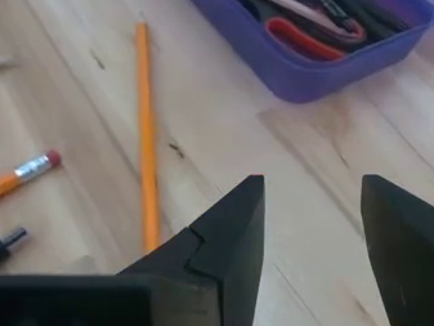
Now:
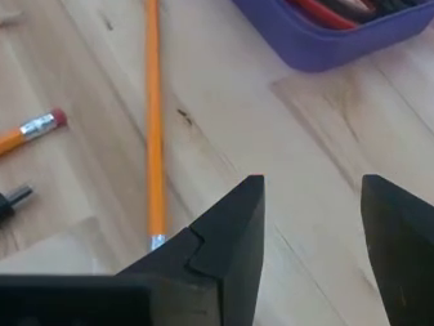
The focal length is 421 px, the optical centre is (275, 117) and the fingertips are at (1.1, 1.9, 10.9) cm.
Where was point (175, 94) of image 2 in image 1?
[167, 128]
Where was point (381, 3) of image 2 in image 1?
[367, 30]
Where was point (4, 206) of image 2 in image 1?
out of view
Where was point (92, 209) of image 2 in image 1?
[87, 248]
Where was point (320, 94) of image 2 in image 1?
[308, 123]
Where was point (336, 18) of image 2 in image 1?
[324, 48]
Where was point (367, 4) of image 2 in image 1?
[353, 33]
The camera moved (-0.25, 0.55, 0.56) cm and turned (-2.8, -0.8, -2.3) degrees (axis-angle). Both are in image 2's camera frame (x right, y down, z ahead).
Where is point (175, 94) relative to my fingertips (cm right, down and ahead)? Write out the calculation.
Match in image 1: (167, 128)
Lens distortion: small
Without the rotation = (167, 128) rotated by (2.8, 0.8, 2.3) degrees = (173, 103)
Shift in y = 103 - 94 = 9 px, too small to triangulate
Estimated depth: about 22.2 cm
Right of the camera = (x - centre x) * depth / focal length = (175 - 275) * 22.2 / 421 = -5.3 cm
Down from the camera = (y - centre y) * depth / focal length = (94 - 117) * 22.2 / 421 = -1.2 cm
Offset = (right, down, depth) - fingertips = (-5.3, -1.2, 22.2) - (1.1, 1.9, 10.9) = (-6.4, -3.1, 11.3) cm
Would the fingertips close on that exact spot? no
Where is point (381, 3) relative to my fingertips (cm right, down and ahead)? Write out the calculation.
Match in image 1: (367, 30)
Lens distortion: small
Without the rotation = (367, 30) rotated by (2.8, 0.8, 2.3) degrees = (378, 12)
Shift in y = 12 - 3 = 9 px, too small to triangulate
Estimated depth: about 28.6 cm
Right of the camera = (x - centre x) * depth / focal length = (381 - 275) * 28.6 / 421 = 7.2 cm
Down from the camera = (y - centre y) * depth / focal length = (3 - 117) * 28.6 / 421 = -7.7 cm
Offset = (right, down, depth) - fingertips = (7.2, -7.7, 28.6) - (1.1, 1.9, 10.9) = (6.1, -9.6, 17.7) cm
Would the fingertips close on that exact spot? no
